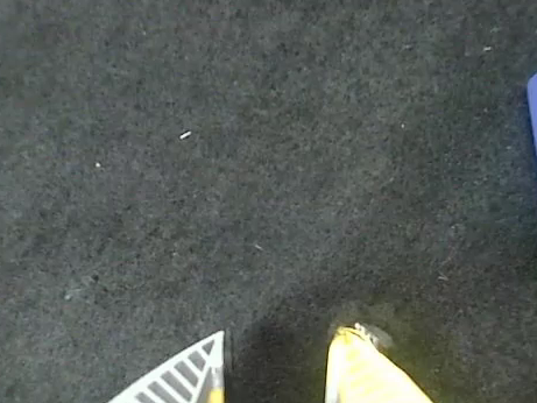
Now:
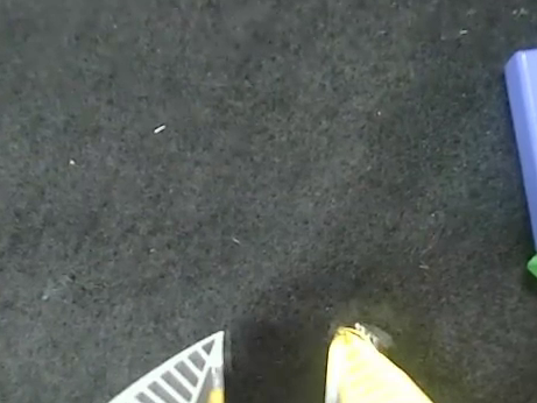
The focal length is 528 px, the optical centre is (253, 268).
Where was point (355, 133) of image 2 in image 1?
[379, 144]
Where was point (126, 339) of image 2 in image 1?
[146, 341]
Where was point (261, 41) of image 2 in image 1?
[288, 52]
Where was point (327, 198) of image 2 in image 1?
[349, 208]
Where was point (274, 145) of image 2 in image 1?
[298, 154]
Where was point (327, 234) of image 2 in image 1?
[349, 243]
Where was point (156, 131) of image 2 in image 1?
[182, 136]
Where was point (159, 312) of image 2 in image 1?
[180, 315]
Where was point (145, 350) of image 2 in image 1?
[165, 351]
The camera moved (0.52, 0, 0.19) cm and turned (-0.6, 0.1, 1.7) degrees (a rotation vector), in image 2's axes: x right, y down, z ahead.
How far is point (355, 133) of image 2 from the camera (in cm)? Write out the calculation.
Same point in image 1: (379, 144)
Lens distortion: small
Without the rotation = (379, 144) rotated by (0.6, -0.1, -1.7) degrees = (375, 135)
Shift in x = 375 - 355 = 20 px
Pixels from centre = 375 - 253 = 122 px
Depth = (focal length * move right - pixels from centre * move ahead) / shift = (528 * 0.52 - 122 * 0.19) / 20 = (274.56 - 23.18) / 20 = 251.38 / 20 = 12.6 cm
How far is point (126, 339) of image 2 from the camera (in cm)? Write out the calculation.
Same point in image 1: (146, 341)
Lens distortion: small
Without the rotation = (146, 341) rotated by (0.6, -0.1, -1.7) degrees = (147, 339)
Shift in x = 147 - 126 = 21 px
Pixels from centre = 147 - 253 = -106 px
Depth = (focal length * move right - pixels from centre * move ahead) / shift = (528 * 0.52 - (-106) * 0.19) / 21 = (274.56 - (-20.14)) / 21 = 294.7 / 21 = 14.0 cm
